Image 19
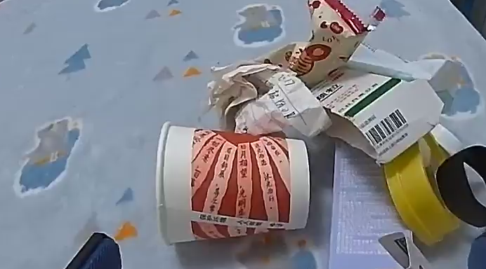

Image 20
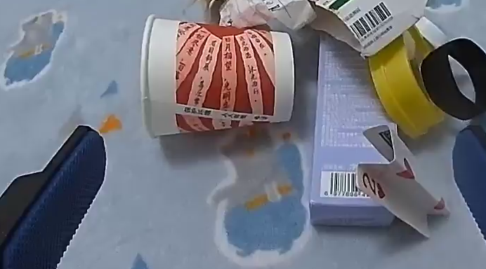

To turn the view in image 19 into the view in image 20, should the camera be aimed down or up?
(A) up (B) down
(B)

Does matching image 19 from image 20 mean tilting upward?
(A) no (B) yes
(B)

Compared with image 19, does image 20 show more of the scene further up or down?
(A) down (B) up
(A)

